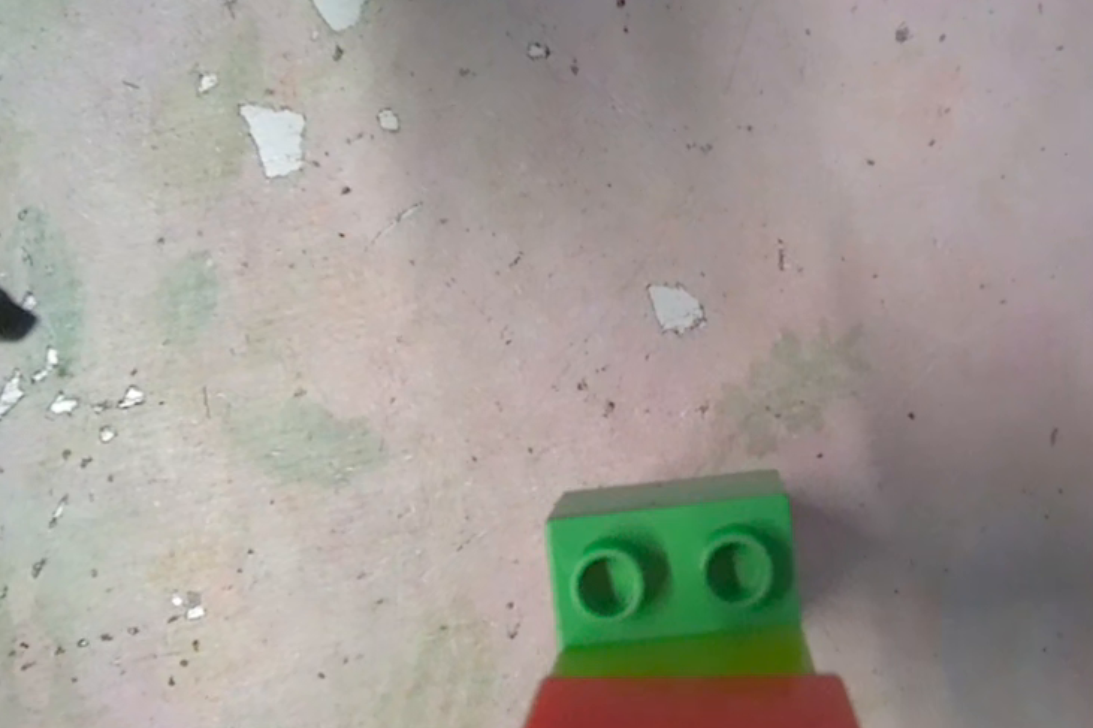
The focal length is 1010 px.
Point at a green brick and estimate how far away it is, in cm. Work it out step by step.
Pixel: (670, 559)
Opposite edges: (550, 576), (792, 551)
Size in pixels = sqrt((792 - 550)**2 + (576 - 551)**2) = 243 px
Actual size ~ 2.7 cm
Distance from the camera = focal length * actual size / size in pixels = 1010 * 2.7 / 243 = 11.2 cm
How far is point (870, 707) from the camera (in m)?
0.232
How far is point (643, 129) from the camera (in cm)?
22.6
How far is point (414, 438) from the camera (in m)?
0.229
